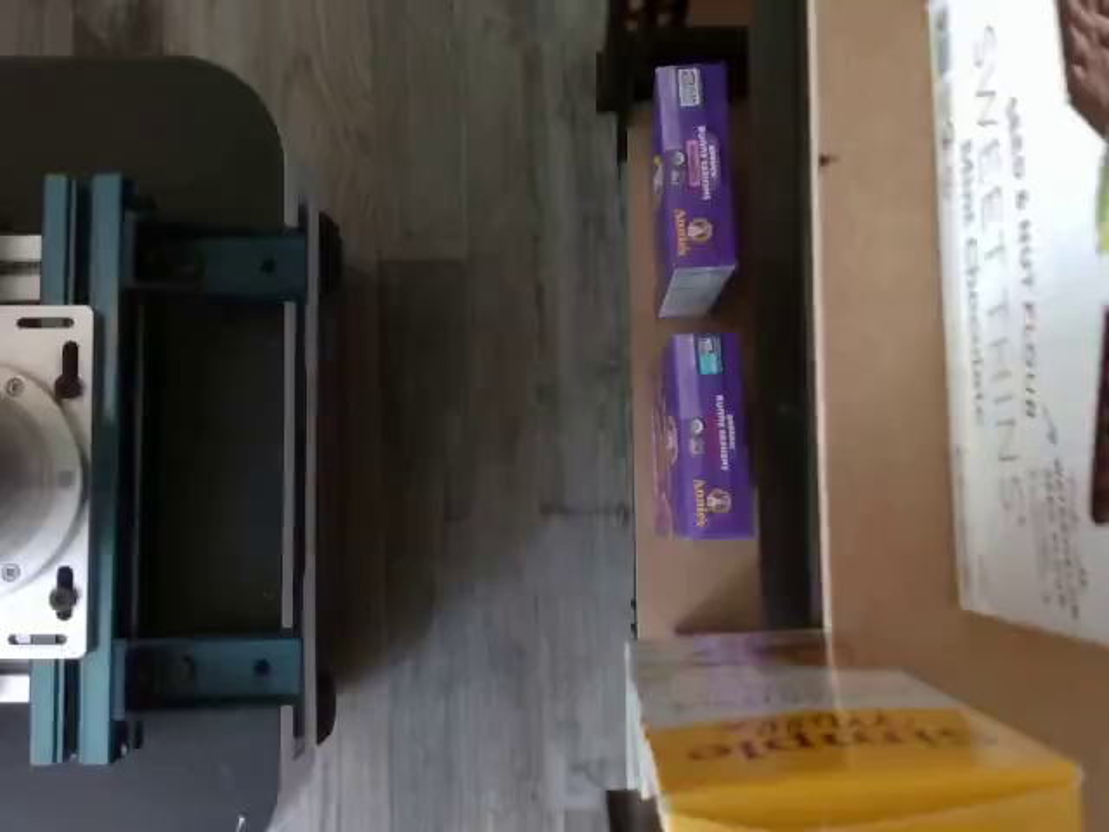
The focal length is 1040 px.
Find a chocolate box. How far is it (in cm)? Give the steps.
Position in the image: (690, 177)
Edge pixels: (653, 192), (731, 188)
Size in the image = √((731 − 653)² + (192 − 188)²) = 78 px
Actual size ≈ 5.6 cm
Distance = focal length × actual size ÷ size in the image = 1040 × 5.6 ÷ 78 = 74.7 cm
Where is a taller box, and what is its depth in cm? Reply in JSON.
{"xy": [1018, 68], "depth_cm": 19.6}
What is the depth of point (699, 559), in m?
0.890
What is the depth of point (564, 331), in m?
0.973
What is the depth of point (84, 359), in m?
0.560
